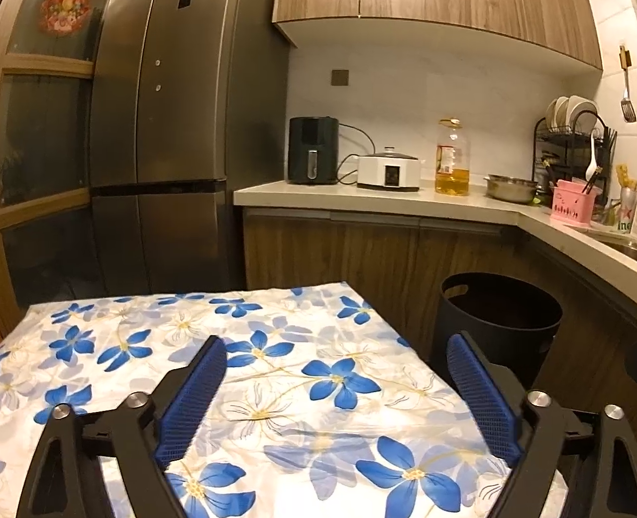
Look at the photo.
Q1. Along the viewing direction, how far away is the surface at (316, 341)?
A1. About 45.4 centimetres

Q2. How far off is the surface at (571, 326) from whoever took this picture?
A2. About 51.0 centimetres

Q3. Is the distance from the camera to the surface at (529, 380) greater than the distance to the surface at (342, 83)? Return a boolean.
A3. False

